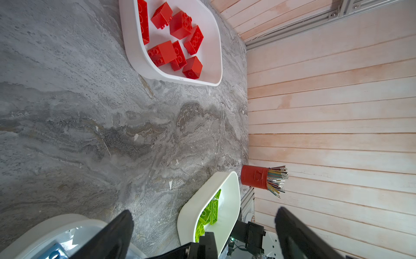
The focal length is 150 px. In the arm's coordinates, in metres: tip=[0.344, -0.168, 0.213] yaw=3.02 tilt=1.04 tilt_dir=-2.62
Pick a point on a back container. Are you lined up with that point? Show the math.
Back container: at (135, 56)
Where the gripper would land if lowered vertically: (90, 178)
Offset right in the picture ≈ 0.035 m
Offset up in the picture ≈ 0.175 m
Picture right, in the arm's axes = (cos(yaw), sin(yaw)) = (cos(3.02), sin(3.02)) = (-0.993, 0.121)
Picture up, in the arm's axes = (-sin(yaw), cos(yaw)) = (-0.121, -0.993)
Move = offset right * picture right + offset up * picture up = 0.035 * (-0.993, 0.121) + 0.175 * (-0.121, -0.993) = (-0.056, -0.170) m
Target = tip + move = (0.344, -0.168) + (-0.056, -0.170) = (0.288, -0.338) m
Distance to move = sqrt((-0.056)^2 + (-0.170)^2) = 0.179 m
Lined up (within 0.02 m)? 0.179 >= 0.02, so no
